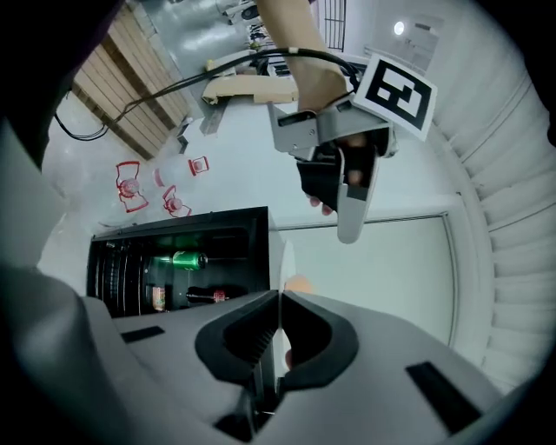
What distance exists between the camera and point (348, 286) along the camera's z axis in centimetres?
74.5

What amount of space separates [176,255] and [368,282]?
103.8 cm

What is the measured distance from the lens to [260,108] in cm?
108.7

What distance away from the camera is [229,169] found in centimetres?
88.6

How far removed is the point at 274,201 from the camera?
777mm

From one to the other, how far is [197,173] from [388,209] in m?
1.243

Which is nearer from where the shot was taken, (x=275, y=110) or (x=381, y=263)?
(x=275, y=110)

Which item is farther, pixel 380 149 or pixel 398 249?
pixel 398 249

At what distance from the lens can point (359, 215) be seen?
12.7 cm

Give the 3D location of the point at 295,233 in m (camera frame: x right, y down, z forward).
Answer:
(0.103, 0.070, 0.875)

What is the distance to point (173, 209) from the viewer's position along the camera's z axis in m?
0.564

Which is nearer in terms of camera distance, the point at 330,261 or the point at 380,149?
the point at 380,149

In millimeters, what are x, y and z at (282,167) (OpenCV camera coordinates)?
(16, -376, 844)

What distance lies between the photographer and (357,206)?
0.124 meters

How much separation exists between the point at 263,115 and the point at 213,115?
64.4 cm

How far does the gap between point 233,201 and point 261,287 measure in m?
0.727

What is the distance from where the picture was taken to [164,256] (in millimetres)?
374

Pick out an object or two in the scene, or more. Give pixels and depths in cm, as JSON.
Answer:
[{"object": "green can", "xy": [178, 259], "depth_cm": 35.6}]
